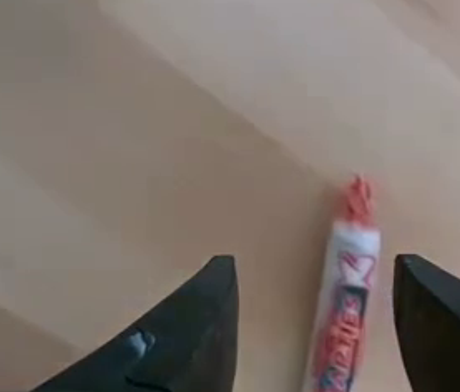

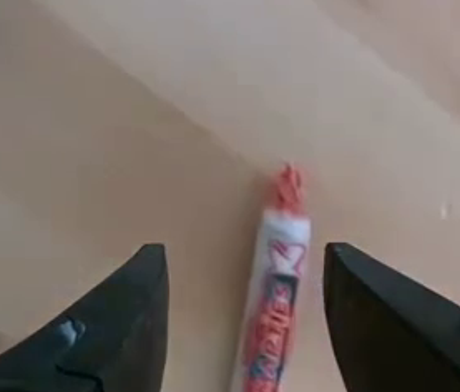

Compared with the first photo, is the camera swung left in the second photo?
no
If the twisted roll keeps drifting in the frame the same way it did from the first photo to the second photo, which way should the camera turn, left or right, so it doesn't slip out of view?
left
